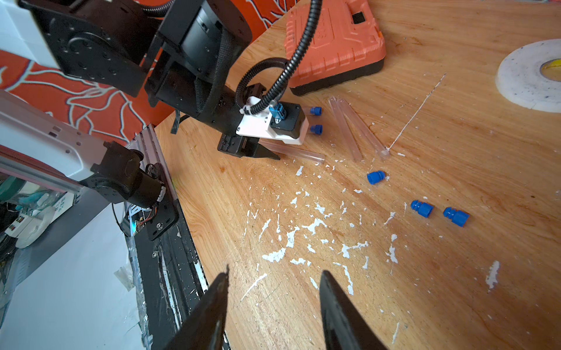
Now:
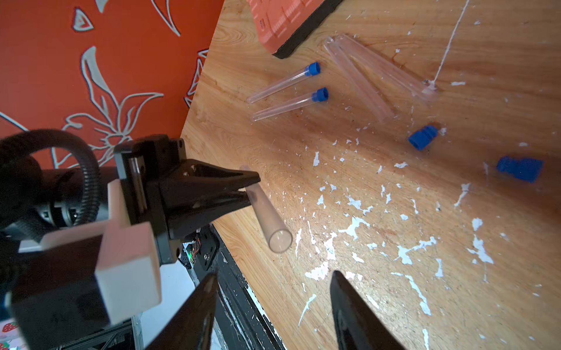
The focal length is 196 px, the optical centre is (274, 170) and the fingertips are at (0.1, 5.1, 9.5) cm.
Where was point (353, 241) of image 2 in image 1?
[311, 235]
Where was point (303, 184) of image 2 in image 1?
[283, 185]
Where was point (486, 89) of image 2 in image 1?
[414, 162]
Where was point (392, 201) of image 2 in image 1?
[347, 213]
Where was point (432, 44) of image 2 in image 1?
[392, 128]
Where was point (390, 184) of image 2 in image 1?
[348, 201]
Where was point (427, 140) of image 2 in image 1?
[377, 180]
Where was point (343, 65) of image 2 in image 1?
[337, 117]
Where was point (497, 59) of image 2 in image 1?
[422, 149]
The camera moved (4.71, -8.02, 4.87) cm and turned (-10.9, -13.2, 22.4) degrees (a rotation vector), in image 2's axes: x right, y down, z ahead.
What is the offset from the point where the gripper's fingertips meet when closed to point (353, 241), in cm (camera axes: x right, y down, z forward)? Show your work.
Match in image 1: (311, 235)
Lens distortion: small
With the camera's turn undone = (311, 235) rotated by (10.9, 13.2, -22.4) degrees = (374, 172)
Disparity in y = 172 − 241 = -69 px
Pixels from centre = 172 − 170 = 2 px
Depth = (focal length × move down − pixels from centre × move ahead) ÷ disparity = (196 × (-8.02) − 2 × 4.87) ÷ (-69) = (-1571.92 − 9.74) ÷ (-69) = -1581.66 ÷ (-69) = 22.9 cm
Right of the camera ≈ 9.2 cm
Down from the camera ≈ 7.7 cm
From the fingertips = (right, down, depth) − fingertips = (9.2, 7.7, 22.9) − (0.1, 5.1, 9.5) = (9.1, 2.6, 13.4) cm
Between the fingers? no
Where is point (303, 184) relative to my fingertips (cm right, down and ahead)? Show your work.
Match in image 1: (283, 185)
Lens distortion: small
With the camera's turn undone = (283, 185) rotated by (10.9, 13.2, -22.4) degrees = (327, 134)
Disparity in y = 134 − 184 = -50 px
Pixels from centre = 134 − 170 = -36 px
Depth = (focal length × move down − pixels from centre × move ahead) ÷ disparity = (196 × (-8.02) − (-36) × 4.87) ÷ (-50) = (-1571.92 − (-175.32)) ÷ (-50) = -1396.6 ÷ (-50) = 27.9 cm
Right of the camera ≈ 4.1 cm
Down from the camera ≈ 1.8 cm
From the fingertips = (right, down, depth) − fingertips = (4.1, 1.8, 27.9) − (0.1, 5.1, 9.5) = (4.0, -3.3, 18.4) cm
Between the fingers? no
